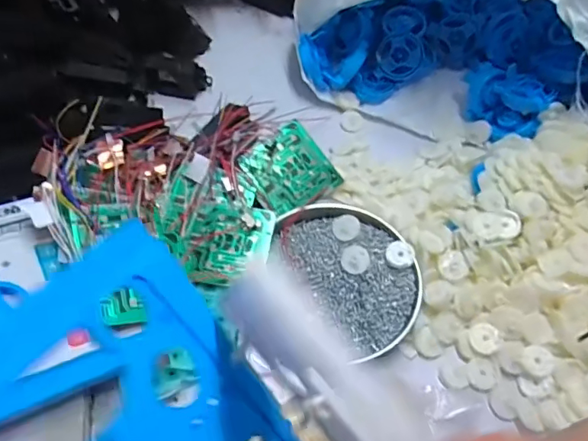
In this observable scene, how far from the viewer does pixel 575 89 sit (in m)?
0.464

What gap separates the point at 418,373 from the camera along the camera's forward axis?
38.3 centimetres

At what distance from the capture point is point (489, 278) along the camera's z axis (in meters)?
0.408

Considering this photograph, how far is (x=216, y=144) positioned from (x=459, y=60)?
0.987ft

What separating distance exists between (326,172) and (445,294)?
147 millimetres

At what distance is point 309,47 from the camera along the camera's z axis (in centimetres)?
53.7

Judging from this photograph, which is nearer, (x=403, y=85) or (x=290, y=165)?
(x=290, y=165)

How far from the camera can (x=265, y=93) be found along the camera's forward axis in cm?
55.4

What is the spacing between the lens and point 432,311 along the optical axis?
403mm

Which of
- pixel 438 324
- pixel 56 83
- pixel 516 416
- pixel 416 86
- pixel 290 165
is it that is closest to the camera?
pixel 516 416

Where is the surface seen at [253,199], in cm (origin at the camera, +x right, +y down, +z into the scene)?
(-3.5, -1.8, 43.8)

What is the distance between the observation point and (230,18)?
62.3cm

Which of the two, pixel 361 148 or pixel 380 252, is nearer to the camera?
pixel 380 252

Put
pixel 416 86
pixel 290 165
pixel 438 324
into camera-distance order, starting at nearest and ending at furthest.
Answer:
1. pixel 438 324
2. pixel 290 165
3. pixel 416 86

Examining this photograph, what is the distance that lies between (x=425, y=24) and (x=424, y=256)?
28.4 centimetres

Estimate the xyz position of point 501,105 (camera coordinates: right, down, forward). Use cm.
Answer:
(20.1, -11.2, 50.0)

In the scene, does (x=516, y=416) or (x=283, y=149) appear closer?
(x=516, y=416)

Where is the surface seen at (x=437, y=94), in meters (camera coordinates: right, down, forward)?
(0.154, -0.135, 0.550)

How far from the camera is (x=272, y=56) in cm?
58.6

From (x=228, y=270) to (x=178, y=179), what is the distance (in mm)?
95

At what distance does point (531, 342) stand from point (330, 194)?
19.9 cm

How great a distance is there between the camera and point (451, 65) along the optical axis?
0.572 meters

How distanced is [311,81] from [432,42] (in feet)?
0.469
